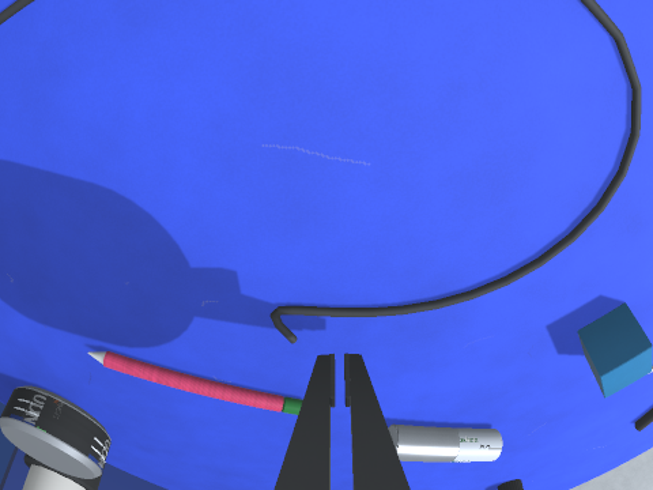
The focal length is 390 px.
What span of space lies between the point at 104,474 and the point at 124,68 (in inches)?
44.57

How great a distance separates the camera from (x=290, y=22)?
0.279 feet

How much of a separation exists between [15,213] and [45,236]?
1.7 cm

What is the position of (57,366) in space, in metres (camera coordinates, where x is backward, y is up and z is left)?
(-0.181, -0.071, 0.158)

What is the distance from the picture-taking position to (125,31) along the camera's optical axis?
0.276 feet

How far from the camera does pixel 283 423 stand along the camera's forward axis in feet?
0.658

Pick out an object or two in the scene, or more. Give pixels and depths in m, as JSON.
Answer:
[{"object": "pen", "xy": [197, 384], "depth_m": 0.169}, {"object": "cube", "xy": [616, 350], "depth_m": 0.133}, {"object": "can", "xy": [55, 432], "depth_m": 0.183}, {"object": "battery", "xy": [445, 444], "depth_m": 0.188}]

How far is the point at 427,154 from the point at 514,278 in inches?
2.35

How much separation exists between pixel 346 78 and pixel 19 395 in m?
0.275

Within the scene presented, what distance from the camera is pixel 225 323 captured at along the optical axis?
0.150m

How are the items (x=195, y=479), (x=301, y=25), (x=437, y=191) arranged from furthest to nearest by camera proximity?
(x=195, y=479) → (x=437, y=191) → (x=301, y=25)

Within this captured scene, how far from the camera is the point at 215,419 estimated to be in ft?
0.661

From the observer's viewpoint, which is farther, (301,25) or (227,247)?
(227,247)

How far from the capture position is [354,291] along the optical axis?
13.8cm

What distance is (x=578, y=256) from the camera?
127mm

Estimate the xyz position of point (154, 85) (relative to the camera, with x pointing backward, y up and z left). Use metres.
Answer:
(-0.094, 0.044, 0.048)

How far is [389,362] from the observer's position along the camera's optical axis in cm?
16.4
